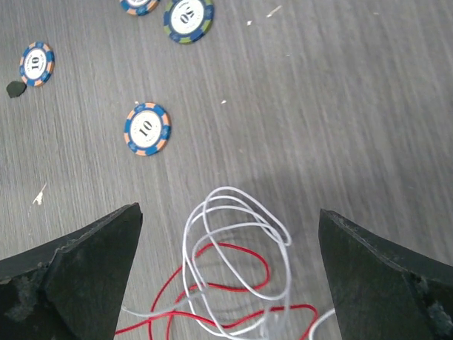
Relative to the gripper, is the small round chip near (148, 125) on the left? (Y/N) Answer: Y
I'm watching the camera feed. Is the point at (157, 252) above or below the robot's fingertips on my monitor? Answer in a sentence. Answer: The point at (157, 252) appears below the robot's fingertips in the photo.
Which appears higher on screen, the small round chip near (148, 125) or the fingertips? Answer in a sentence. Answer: In the picture, the small round chip near (148, 125) appears higher than the fingertips.
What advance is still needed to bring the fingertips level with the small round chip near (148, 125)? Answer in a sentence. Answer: Measured along the approach axis, the fingertips are short of the small round chip near (148, 125) by 10.1 centimeters.
